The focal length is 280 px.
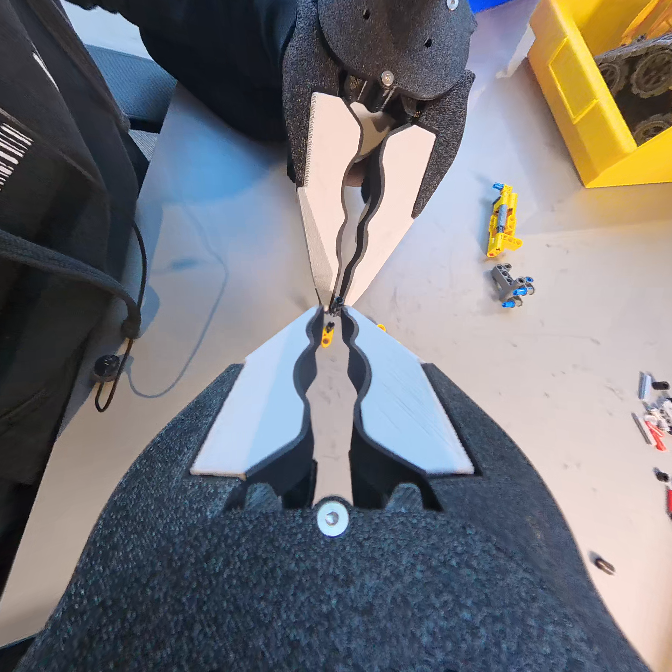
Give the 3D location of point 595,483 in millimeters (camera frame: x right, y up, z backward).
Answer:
(203, -115, -220)

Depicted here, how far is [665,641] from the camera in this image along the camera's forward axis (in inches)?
7.83

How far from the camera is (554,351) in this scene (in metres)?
0.244

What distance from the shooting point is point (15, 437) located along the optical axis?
5.94 inches

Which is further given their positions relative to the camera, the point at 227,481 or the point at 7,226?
the point at 7,226

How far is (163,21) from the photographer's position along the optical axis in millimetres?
213

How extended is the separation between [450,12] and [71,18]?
462 mm

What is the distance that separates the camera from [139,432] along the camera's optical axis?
0.183 m

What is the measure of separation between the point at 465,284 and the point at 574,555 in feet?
0.740

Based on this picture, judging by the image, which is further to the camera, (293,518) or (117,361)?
(117,361)

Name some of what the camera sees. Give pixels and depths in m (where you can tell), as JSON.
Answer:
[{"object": "short yellow beam", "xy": [326, 336]}, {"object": "yellow beam assembly", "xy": [503, 225], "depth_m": 0.250}, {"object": "yellow bin", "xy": [581, 127], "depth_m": 0.274}, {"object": "thin cable", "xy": [203, 327]}, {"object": "thick black drawstring", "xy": [72, 269], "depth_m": 0.142}]

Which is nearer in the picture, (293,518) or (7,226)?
(293,518)

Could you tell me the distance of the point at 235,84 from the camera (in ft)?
0.771

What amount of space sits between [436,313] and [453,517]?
0.199 m

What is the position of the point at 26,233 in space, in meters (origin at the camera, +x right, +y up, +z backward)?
(-0.146, 0.048, -0.133)

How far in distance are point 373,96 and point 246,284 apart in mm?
141

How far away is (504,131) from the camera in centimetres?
30.0

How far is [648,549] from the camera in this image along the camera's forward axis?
0.213 meters
